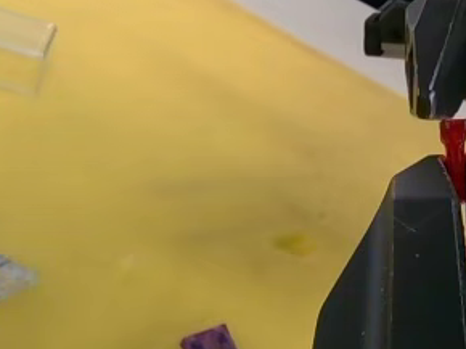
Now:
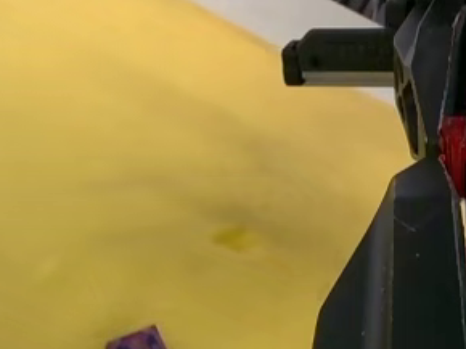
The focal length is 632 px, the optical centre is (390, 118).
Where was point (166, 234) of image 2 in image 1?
[232, 236]
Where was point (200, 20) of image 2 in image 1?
[257, 30]
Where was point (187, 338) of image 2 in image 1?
[254, 337]
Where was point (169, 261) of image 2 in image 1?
[235, 263]
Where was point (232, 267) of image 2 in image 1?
[293, 271]
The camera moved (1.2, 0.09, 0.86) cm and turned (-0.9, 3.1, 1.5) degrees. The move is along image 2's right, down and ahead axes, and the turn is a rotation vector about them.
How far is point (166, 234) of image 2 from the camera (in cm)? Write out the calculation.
Match in image 1: (232, 236)
Lens distortion: small
Without the rotation = (232, 236) rotated by (0.9, -3.1, -1.5) degrees = (199, 232)
Disparity in x = 199 - 166 = 33 px
Pixels from centre = 199 - 390 = -191 px
Depth = (focal length * move right - pixels from centre * move ahead) / disparity = (632 * 1.2 - (-191) * 0.86) / 33 = (758.4 - (-164.26)) / 33 = 922.66 / 33 = 28.0 cm
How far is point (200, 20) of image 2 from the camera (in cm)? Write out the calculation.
Match in image 1: (257, 30)
Lens distortion: small
Without the rotation = (257, 30) rotated by (0.9, -3.1, -1.5) degrees = (218, 23)
Disparity in x = 218 - 200 = 18 px
Pixels from centre = 218 - 390 = -172 px
Depth = (focal length * move right - pixels from centre * move ahead) / disparity = (632 * 1.2 - (-172) * 0.86) / 18 = (758.4 - (-147.92)) / 18 = 906.32 / 18 = 50.4 cm
